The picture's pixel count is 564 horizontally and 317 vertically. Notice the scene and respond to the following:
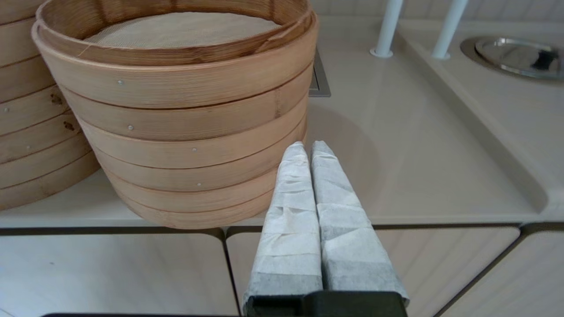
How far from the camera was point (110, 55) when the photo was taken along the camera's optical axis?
0.662 ft

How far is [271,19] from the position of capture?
0.369 meters

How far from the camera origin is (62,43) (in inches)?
8.35

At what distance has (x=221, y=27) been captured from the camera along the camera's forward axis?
1.174ft

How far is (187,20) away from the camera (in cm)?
37.3

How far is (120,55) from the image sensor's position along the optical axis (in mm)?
200

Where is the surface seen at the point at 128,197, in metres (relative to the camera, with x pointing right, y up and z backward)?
(-0.174, -0.042, -0.318)

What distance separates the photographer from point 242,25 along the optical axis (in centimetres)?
36.2

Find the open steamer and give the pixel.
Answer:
(176,110)

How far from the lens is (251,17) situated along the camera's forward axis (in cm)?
37.6
